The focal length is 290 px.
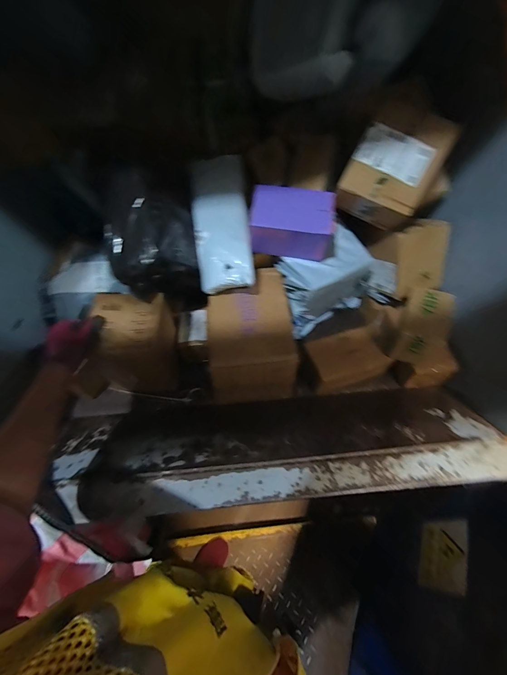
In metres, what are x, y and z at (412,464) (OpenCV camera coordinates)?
(0.300, 0.238, 0.538)

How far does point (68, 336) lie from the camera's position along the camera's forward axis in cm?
52.3

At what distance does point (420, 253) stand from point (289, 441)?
0.511m

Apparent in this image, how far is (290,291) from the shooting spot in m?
0.714

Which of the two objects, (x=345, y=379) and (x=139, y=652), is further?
(x=345, y=379)

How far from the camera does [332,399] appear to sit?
2.242 feet

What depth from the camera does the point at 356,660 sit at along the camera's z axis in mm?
866

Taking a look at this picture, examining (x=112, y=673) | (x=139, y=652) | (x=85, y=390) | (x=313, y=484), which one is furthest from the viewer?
(x=85, y=390)

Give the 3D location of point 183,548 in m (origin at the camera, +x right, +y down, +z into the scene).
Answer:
(-0.272, 0.820, 1.109)

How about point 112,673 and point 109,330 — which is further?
point 109,330

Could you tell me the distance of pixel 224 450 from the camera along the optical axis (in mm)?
568

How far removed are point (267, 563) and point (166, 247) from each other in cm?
119.6

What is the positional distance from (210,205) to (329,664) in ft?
4.662

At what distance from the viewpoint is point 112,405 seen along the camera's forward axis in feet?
2.301

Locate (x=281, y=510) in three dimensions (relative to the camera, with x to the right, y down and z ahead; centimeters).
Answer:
(11.5, 70.6, 116.4)

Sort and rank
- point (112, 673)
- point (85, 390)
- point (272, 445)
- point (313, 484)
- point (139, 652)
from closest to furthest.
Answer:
point (112, 673) < point (139, 652) < point (313, 484) < point (272, 445) < point (85, 390)

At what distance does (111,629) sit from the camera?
0.222m

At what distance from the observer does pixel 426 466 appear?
0.535m

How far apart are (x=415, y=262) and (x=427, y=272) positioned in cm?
4.4

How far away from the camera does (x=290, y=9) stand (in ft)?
1.987

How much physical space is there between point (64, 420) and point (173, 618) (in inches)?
21.10

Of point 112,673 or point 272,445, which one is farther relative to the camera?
point 272,445

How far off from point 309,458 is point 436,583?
1.561 feet
